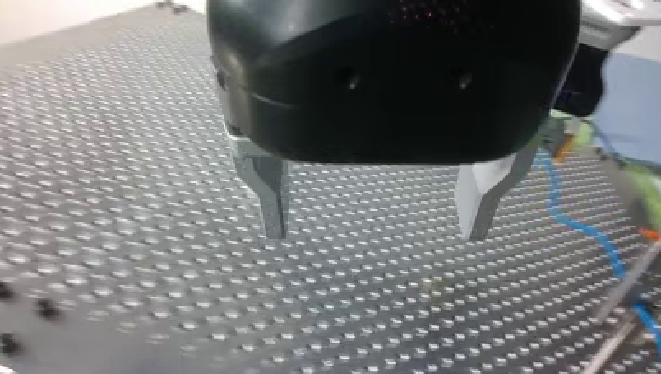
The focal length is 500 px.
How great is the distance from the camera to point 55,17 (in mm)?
1481

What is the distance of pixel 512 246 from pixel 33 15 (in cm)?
155.4

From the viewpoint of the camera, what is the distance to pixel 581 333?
41.0 centimetres

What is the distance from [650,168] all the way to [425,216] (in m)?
0.549

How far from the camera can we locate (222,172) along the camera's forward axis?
481mm

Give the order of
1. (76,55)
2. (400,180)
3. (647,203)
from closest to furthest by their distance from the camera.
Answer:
(400,180)
(76,55)
(647,203)

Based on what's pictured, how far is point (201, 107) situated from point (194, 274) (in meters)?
0.276

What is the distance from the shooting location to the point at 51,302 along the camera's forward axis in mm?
307

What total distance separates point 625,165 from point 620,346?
0.654 metres

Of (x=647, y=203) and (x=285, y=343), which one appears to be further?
(x=647, y=203)

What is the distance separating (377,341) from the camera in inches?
13.62

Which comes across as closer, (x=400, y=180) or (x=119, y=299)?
(x=119, y=299)

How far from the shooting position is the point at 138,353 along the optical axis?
0.293 metres

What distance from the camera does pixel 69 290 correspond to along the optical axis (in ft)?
1.044

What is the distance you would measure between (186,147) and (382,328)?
268 millimetres

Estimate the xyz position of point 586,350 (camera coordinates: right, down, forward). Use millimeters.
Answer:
(204, 130, 394)

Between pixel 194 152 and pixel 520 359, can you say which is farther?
pixel 194 152

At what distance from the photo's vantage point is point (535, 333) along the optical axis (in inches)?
15.58

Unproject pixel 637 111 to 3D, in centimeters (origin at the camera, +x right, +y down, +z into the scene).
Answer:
(60.8, -15.0, 98.8)

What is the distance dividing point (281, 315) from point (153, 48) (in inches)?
19.38

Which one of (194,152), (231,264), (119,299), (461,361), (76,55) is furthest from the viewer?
(76,55)

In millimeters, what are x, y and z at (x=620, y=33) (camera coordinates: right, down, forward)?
(197, -104, 339)

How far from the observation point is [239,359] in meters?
0.305
